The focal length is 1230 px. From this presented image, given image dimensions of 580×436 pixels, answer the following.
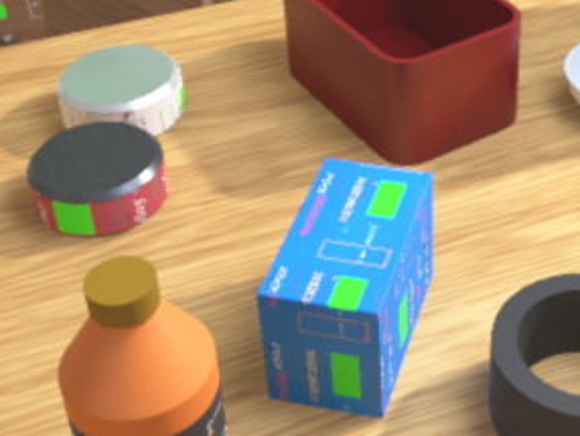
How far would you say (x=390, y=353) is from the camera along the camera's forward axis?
0.645 m

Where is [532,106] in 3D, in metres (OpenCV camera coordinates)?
(0.173, -0.079, 0.862)

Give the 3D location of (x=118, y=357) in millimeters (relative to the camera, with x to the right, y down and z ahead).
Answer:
(-70, 57, 520)

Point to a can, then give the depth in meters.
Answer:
[122, 88], 0.854 meters

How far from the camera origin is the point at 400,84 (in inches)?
30.64

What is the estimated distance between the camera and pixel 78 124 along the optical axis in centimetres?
85.5

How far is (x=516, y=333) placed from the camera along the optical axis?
625 mm

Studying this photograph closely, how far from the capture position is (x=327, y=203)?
0.672 m

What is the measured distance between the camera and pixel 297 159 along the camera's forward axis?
0.835m

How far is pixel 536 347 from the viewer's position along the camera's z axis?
664 millimetres

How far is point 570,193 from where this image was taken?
78.3cm
